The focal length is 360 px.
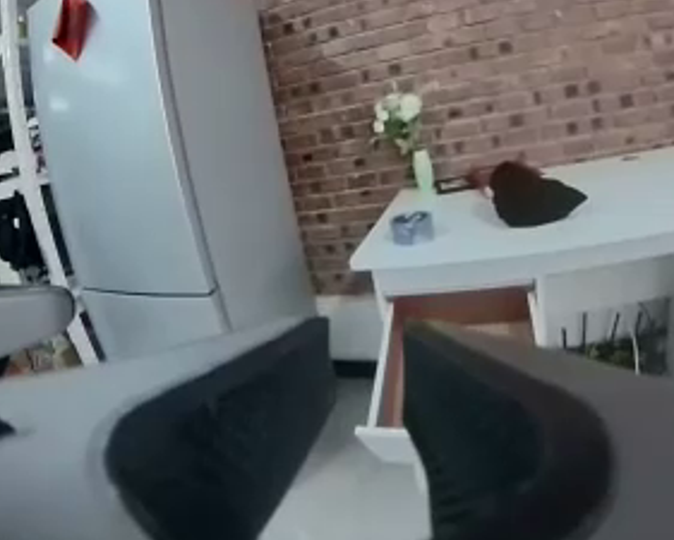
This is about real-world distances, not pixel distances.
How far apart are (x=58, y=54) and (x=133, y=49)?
29.4 centimetres

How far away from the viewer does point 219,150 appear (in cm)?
87.7

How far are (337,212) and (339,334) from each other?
19.74 inches

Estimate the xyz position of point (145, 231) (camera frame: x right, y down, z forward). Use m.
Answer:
(-0.452, -0.070, 0.822)

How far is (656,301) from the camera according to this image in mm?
996

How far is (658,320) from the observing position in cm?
102.5

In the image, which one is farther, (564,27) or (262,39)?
(262,39)

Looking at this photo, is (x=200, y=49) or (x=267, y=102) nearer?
(x=200, y=49)

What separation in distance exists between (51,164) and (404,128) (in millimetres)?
1033

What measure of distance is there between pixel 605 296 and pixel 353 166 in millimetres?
977

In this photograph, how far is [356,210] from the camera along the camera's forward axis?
1.28m

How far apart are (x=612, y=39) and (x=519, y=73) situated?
34.3 cm

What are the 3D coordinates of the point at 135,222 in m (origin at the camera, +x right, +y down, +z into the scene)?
(-0.480, -0.091, 0.821)

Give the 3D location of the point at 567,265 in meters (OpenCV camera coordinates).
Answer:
(0.420, 0.013, 0.609)

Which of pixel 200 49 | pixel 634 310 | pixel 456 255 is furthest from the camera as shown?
pixel 634 310

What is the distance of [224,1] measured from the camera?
33.13 inches

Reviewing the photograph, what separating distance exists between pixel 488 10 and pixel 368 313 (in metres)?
1.15

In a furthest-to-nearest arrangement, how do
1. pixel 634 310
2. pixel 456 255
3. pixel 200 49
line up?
pixel 634 310
pixel 200 49
pixel 456 255

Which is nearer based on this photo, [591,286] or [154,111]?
[154,111]

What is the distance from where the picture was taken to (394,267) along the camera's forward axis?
651 millimetres

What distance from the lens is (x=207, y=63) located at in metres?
0.81

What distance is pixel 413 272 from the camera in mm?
707

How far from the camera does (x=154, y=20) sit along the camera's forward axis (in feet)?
2.02
